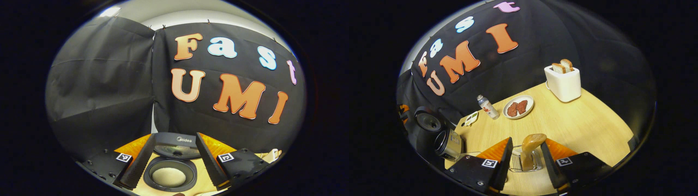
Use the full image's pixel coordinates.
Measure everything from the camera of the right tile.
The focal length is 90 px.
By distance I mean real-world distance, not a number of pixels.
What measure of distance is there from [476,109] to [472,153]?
0.58m

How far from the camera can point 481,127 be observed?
1.737 feet

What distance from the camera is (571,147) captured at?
0.21 metres

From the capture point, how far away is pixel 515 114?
1.605 ft

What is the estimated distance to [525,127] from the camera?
387mm

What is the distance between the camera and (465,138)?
48.9 centimetres

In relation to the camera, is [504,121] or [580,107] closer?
[580,107]

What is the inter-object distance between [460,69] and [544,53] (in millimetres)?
702

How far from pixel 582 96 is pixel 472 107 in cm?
95.9

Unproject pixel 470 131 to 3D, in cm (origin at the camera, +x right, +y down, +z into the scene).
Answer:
(-40.3, 28.0, 52.8)

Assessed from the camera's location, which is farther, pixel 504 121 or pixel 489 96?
pixel 489 96

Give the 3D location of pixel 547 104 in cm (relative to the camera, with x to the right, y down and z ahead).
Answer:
(12.4, 3.1, 45.9)

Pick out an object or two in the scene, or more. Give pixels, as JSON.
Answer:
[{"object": "wooden spoon", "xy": [530, 148]}, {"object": "chopstick holder", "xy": [525, 160]}]

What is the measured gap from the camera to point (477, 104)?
0.79 m

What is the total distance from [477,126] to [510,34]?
0.81 metres

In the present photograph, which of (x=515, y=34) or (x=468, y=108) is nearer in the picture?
(x=515, y=34)

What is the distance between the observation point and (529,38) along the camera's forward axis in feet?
1.61

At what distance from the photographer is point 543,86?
2.117 feet
